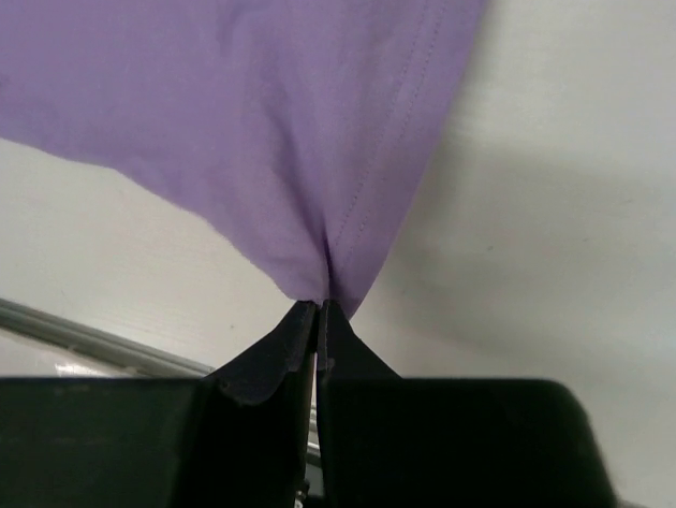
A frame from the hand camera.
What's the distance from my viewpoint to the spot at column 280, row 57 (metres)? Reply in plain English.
The z-distance from the camera to the spot at column 280, row 57 is 0.184 m.
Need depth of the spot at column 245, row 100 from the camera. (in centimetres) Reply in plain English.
In this image, the depth of the spot at column 245, row 100 is roughly 19.5 cm.
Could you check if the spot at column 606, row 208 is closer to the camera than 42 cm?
yes
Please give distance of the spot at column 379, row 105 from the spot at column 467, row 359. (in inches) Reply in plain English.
The direct distance between the spot at column 379, row 105 and the spot at column 467, row 359 works out to 5.6 in.
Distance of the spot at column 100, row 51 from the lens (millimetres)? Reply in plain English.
Along the camera's viewing axis, the spot at column 100, row 51 is 208 mm out.
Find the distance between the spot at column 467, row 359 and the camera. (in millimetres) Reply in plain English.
The range from the camera to the spot at column 467, row 359 is 232 mm.
